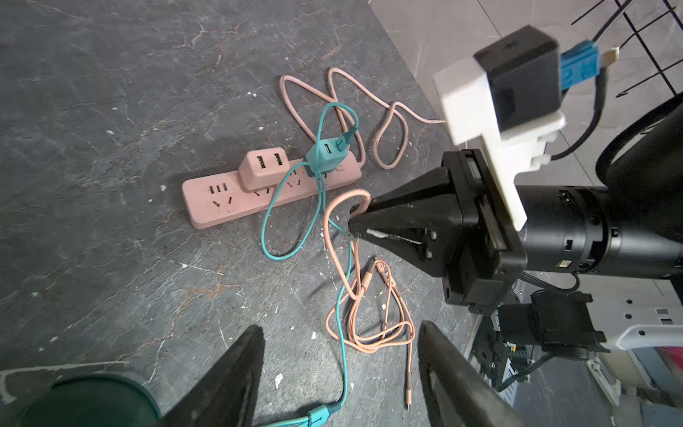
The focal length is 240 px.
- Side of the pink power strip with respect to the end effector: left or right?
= left
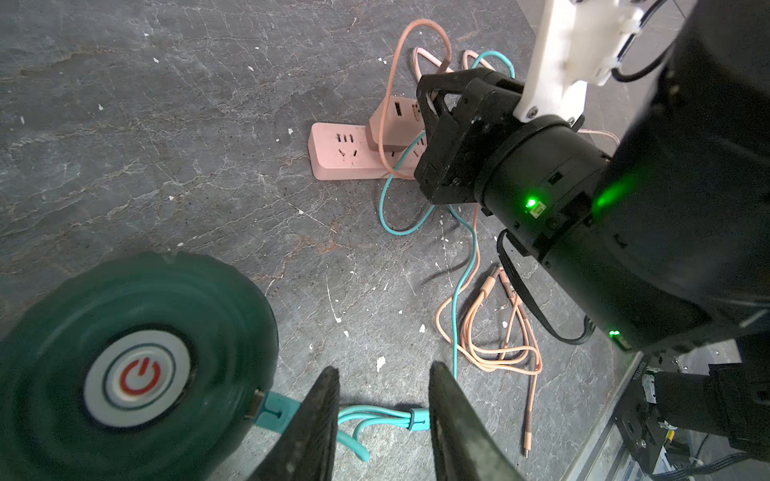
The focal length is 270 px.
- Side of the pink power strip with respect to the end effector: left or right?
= left
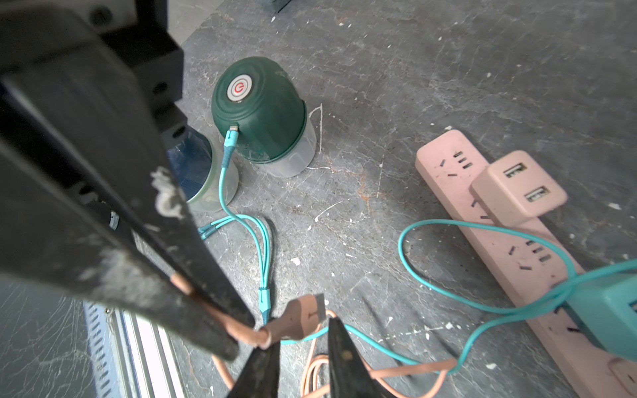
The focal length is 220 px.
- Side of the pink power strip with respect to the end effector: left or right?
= right
